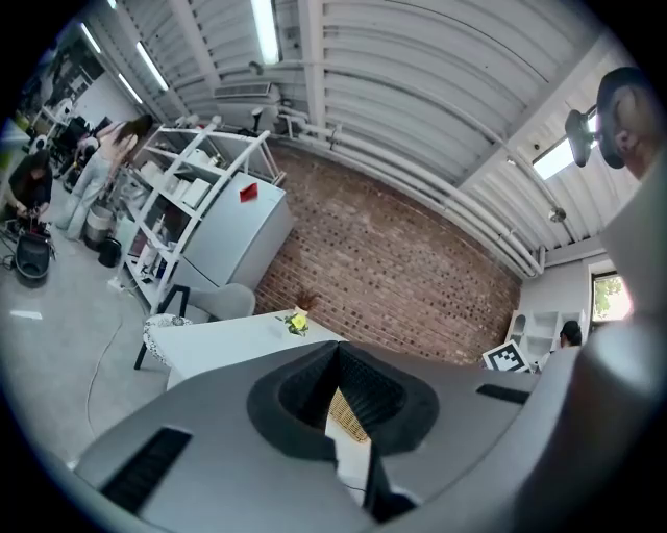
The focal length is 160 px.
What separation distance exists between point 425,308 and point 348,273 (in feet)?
3.110

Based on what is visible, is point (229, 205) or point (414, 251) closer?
point (229, 205)

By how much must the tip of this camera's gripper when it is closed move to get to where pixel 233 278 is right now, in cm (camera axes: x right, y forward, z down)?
(-76.3, 93.4, 4.6)

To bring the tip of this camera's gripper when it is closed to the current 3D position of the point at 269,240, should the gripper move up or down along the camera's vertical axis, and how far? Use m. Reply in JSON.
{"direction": "up", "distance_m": 0.262}

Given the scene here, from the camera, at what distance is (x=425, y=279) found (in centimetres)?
163.4

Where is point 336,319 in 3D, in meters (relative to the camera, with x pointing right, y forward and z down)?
(-0.002, 1.534, 0.545)

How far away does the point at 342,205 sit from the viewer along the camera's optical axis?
5.804ft

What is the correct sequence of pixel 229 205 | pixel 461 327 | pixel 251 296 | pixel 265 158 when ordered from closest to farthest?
pixel 251 296 → pixel 229 205 → pixel 265 158 → pixel 461 327

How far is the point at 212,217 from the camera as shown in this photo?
3.422 ft

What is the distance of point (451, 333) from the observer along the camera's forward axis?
152.4 centimetres

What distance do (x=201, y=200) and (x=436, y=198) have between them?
7.971 ft

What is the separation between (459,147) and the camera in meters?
1.172

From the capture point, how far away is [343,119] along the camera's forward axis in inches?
61.72

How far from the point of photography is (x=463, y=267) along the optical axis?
1.671 metres

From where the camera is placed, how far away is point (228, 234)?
3.362 feet

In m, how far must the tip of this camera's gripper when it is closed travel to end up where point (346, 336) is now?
1.549

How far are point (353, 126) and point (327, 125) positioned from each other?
399mm

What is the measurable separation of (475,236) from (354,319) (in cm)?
194.0

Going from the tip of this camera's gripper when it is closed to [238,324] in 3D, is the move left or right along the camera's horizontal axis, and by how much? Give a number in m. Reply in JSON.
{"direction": "left", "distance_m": 0.409}

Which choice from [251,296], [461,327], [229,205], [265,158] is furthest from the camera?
[461,327]

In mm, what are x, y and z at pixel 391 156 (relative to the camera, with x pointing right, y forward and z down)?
(567, 1392, -1121)

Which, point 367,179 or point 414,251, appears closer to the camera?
point 414,251

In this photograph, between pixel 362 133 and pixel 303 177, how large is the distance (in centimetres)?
95.0

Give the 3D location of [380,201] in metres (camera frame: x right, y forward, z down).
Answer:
(0.539, 1.794, -0.772)

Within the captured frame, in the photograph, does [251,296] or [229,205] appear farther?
[229,205]

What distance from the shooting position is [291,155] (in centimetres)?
190.6

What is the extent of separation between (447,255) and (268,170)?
7.664ft
